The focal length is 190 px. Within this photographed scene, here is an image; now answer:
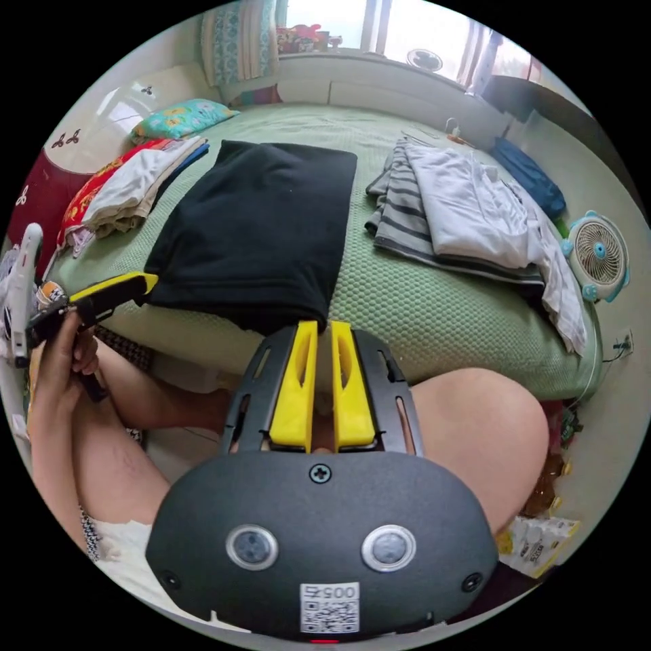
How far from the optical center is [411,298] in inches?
7.35

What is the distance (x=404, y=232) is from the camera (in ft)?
0.676

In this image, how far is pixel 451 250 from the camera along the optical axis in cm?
18.6

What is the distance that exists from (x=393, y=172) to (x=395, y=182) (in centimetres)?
3.8

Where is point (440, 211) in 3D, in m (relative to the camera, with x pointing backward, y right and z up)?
(-0.192, 0.146, 0.153)

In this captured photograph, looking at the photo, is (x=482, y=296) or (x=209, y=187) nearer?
(x=482, y=296)

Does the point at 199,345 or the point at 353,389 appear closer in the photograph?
the point at 353,389

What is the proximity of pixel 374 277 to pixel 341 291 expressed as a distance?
0.040m

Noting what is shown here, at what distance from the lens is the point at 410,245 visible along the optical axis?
202mm

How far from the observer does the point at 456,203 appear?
196 millimetres

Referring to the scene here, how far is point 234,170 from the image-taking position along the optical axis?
223mm

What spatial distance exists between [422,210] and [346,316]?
184 millimetres

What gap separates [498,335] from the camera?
6.86 inches

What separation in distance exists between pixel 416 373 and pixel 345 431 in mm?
156

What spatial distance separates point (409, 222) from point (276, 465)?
10.71 inches

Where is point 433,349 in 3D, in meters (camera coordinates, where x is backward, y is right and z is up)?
(-0.181, 0.111, -0.020)

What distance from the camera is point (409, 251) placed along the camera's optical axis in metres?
0.200

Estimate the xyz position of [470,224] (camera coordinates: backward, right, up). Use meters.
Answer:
(-0.178, 0.182, 0.135)

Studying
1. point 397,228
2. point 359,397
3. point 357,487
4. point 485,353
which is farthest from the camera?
point 397,228

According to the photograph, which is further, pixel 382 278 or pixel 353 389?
pixel 382 278

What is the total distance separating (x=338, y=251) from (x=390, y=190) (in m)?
0.135

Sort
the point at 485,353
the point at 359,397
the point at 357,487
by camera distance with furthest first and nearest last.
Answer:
the point at 485,353 > the point at 359,397 > the point at 357,487

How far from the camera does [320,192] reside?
0.218 m
